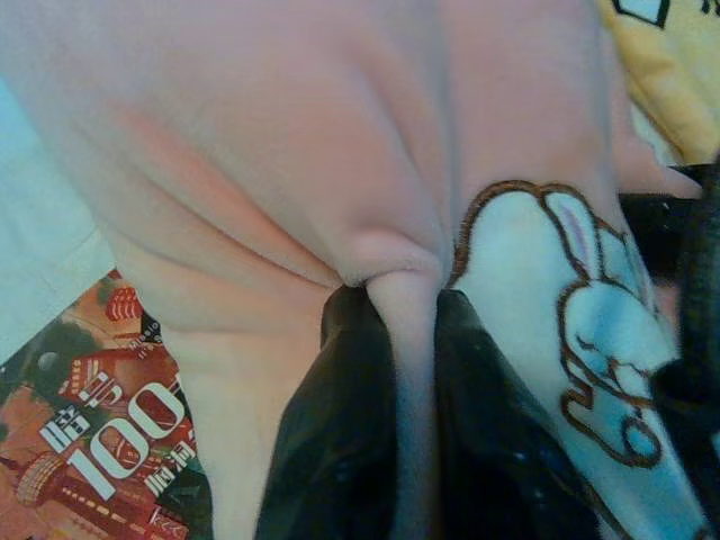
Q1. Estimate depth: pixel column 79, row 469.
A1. 189 millimetres

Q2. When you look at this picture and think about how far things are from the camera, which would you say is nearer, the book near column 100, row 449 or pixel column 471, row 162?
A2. pixel column 471, row 162

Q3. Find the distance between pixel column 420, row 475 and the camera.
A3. 68 millimetres

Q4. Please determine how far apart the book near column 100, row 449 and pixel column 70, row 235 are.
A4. 122 millimetres

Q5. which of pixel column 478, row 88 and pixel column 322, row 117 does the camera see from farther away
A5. pixel column 478, row 88

